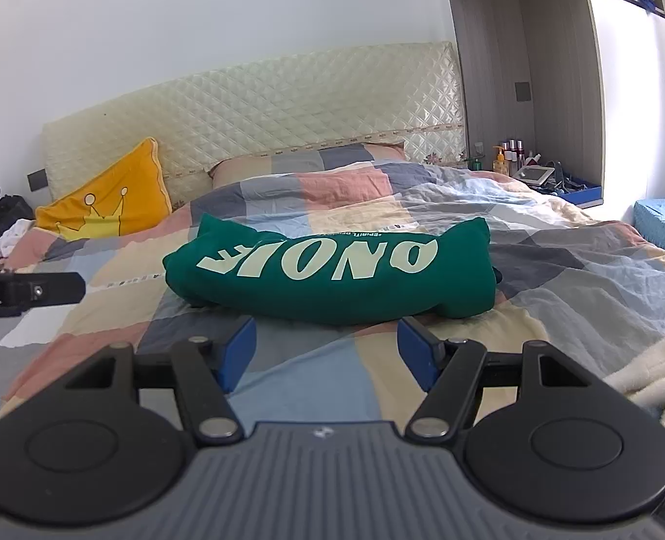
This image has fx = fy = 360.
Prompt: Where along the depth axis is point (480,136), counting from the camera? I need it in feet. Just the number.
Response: 4.5

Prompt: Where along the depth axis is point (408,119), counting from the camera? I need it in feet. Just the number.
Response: 4.2

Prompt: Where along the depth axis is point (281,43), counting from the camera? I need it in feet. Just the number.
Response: 3.9

